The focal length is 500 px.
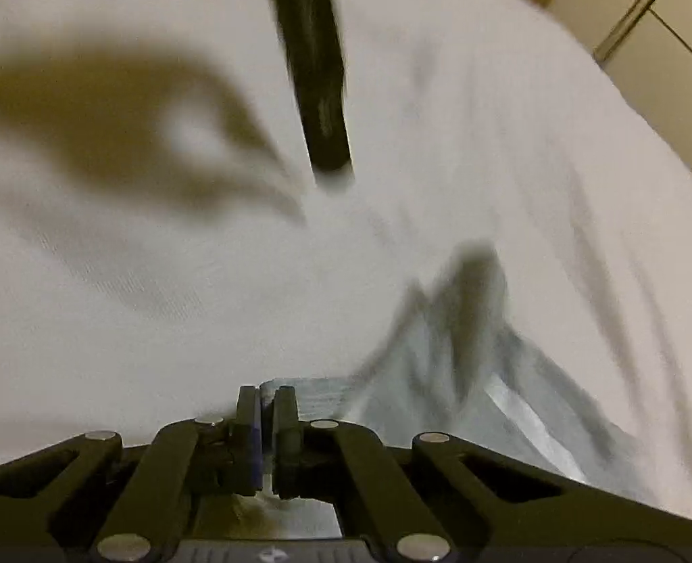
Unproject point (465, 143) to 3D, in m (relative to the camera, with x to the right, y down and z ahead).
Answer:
(0.082, -0.093, 0.329)

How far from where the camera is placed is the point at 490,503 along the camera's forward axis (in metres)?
0.07

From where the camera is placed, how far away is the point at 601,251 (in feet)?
1.12

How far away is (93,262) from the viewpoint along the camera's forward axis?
0.17 meters

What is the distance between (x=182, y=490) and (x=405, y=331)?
6.38 inches

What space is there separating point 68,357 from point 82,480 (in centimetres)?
9.7

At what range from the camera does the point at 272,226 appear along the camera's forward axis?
219 mm

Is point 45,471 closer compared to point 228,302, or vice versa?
point 45,471

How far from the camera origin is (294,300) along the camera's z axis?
0.20 m

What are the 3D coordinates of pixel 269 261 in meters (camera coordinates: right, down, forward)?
(-0.031, -0.008, 0.208)

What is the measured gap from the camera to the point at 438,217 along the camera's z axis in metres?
0.28

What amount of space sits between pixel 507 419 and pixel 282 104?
20.1 cm

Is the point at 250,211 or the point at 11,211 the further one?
the point at 250,211

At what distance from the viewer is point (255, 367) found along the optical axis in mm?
179

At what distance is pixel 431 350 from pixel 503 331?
2.09 inches

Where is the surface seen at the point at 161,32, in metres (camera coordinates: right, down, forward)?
(-0.104, -0.148, 0.259)

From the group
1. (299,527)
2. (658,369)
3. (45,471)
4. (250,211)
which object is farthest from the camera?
(658,369)

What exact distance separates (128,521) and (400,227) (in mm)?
216

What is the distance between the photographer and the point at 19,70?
195 mm

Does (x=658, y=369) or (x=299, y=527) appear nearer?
(x=299, y=527)

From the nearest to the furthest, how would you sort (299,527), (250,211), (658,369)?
(299,527) < (250,211) < (658,369)

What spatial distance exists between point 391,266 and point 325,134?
81mm

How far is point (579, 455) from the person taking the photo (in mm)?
237
